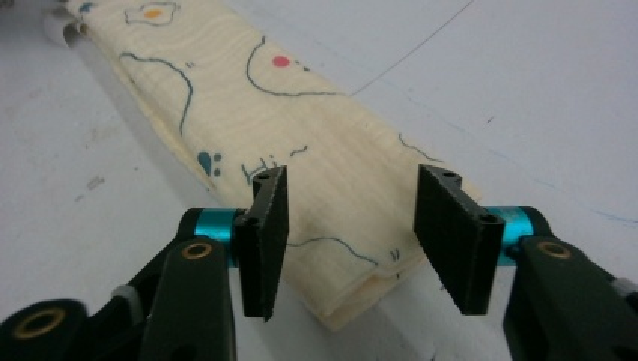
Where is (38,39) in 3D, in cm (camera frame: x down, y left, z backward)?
(-10.0, 19.9, -23.1)

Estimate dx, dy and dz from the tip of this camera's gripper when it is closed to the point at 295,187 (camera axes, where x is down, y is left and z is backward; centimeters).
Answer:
(-0.4, 1.7, -0.3)

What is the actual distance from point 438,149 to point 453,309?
0.210 ft

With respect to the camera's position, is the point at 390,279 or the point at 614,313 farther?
the point at 390,279

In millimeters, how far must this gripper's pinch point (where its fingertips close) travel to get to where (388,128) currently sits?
36

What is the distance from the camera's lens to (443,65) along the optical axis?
0.16 m

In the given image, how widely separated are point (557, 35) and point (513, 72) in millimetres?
35

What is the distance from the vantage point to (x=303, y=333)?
110 mm

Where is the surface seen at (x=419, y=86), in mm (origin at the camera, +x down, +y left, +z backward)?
(-45, -48, -157)

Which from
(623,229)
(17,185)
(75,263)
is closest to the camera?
(623,229)

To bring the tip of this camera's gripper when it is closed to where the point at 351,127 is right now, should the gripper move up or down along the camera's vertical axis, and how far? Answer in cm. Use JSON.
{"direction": "up", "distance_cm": 2.7}

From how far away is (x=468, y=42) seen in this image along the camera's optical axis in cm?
16.7

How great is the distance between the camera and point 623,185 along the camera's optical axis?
12.0 centimetres

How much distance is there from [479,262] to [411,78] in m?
0.12

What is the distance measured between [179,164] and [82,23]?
0.14m

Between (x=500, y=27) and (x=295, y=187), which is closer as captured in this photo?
(x=295, y=187)

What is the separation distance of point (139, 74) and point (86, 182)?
5.9cm

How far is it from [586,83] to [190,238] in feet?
0.57

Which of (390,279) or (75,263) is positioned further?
(75,263)

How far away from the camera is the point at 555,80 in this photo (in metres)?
0.15

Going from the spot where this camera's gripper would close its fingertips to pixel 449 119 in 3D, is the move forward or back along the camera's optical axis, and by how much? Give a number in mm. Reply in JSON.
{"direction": "forward", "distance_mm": 33}

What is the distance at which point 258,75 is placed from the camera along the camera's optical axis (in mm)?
145

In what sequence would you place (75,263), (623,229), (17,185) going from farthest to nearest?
1. (17,185)
2. (75,263)
3. (623,229)

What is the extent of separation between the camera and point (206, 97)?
0.446 feet

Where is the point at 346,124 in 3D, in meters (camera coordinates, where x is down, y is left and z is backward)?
(-0.022, -0.011, -0.128)

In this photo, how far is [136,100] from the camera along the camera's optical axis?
0.18 metres

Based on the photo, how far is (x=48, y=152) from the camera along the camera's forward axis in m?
0.17
